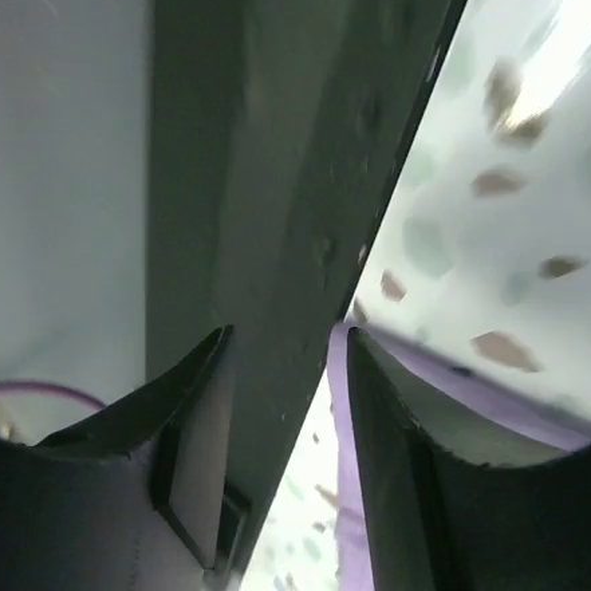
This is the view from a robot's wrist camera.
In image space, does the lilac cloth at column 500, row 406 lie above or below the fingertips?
Below
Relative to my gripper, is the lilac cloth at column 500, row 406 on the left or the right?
Right
